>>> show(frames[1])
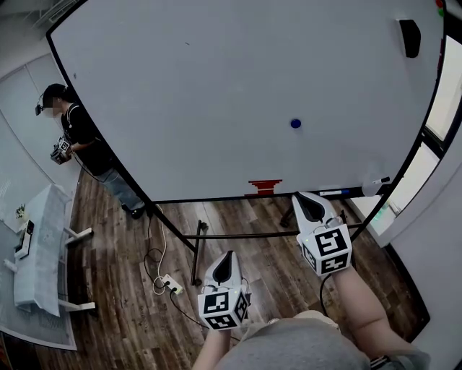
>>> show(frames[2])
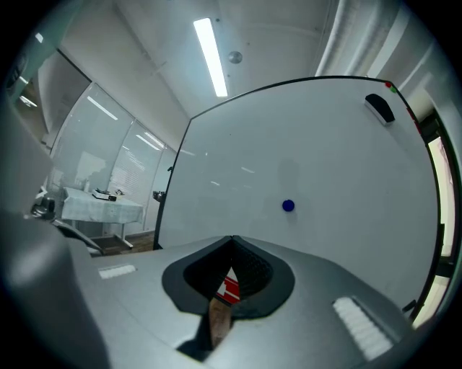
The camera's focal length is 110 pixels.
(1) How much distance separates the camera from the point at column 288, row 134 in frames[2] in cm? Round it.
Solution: 31 cm.
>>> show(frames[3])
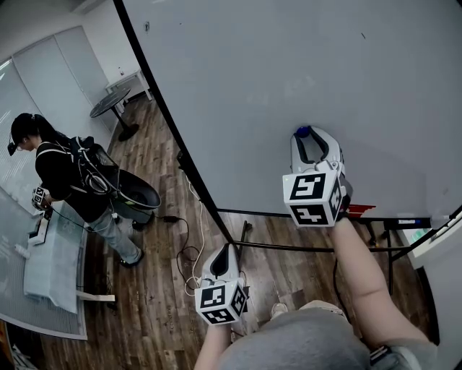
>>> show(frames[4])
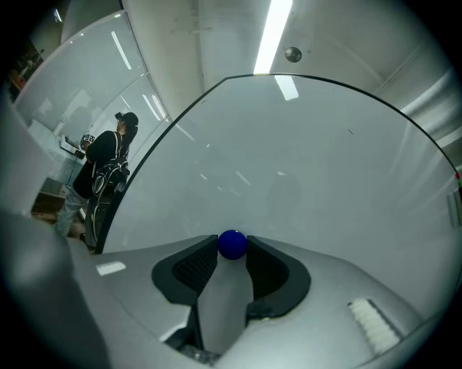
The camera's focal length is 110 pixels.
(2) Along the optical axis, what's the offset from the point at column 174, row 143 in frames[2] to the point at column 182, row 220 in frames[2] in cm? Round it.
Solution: -237 cm.
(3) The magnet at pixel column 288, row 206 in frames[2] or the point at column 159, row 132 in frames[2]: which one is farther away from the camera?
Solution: The point at column 159, row 132 in frames[2].
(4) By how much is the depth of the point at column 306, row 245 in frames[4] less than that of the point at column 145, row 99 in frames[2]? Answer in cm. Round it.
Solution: 151 cm.
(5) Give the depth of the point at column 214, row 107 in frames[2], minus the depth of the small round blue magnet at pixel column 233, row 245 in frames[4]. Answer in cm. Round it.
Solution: 50 cm.
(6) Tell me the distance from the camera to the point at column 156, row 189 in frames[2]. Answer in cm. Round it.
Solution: 247 cm.
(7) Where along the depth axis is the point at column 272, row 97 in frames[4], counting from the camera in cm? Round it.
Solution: 20 cm.
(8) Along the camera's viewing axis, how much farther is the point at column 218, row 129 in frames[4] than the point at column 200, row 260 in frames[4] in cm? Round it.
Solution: 12 cm.
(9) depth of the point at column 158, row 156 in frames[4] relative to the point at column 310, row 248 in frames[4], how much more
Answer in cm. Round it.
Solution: 14 cm.
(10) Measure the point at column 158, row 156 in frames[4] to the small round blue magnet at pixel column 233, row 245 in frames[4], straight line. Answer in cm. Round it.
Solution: 25 cm.
